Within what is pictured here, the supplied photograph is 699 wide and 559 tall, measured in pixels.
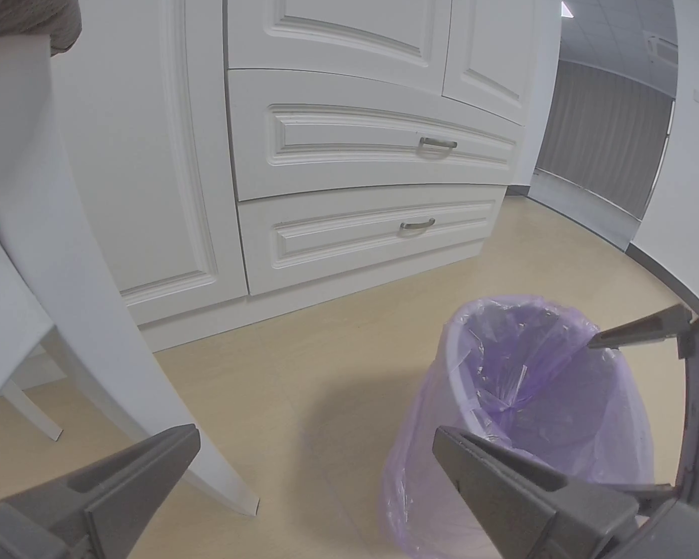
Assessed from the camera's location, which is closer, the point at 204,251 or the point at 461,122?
the point at 204,251

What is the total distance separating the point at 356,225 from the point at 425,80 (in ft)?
1.01

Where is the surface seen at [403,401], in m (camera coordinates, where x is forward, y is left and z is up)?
(0.409, -0.095, -0.204)

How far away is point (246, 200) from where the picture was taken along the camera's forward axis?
0.37 m

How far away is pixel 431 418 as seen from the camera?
183 millimetres

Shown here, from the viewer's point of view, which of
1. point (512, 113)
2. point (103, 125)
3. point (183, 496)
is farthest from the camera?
point (512, 113)

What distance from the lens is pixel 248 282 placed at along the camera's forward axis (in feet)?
1.46

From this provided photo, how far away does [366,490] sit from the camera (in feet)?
0.93

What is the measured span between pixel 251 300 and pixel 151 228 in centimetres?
22.8

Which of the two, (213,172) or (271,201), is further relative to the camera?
(271,201)

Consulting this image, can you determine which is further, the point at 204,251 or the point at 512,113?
the point at 512,113

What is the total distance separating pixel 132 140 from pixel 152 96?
5.9 cm

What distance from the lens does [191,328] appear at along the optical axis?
0.43 metres

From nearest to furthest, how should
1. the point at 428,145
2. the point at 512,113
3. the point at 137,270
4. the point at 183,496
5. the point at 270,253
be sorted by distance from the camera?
the point at 183,496
the point at 137,270
the point at 270,253
the point at 428,145
the point at 512,113

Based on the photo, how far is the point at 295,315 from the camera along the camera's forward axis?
554 millimetres

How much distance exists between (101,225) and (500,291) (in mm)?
931

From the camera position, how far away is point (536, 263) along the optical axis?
0.95 meters

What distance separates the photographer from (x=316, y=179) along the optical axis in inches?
16.18

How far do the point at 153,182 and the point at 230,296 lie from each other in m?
0.23

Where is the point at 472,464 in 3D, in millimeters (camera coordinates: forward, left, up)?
(62, -38, -53)

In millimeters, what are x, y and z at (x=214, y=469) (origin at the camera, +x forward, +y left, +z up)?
(133, 88, -128)

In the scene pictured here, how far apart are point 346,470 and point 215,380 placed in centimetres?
26.3

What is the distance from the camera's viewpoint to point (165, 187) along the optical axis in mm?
288
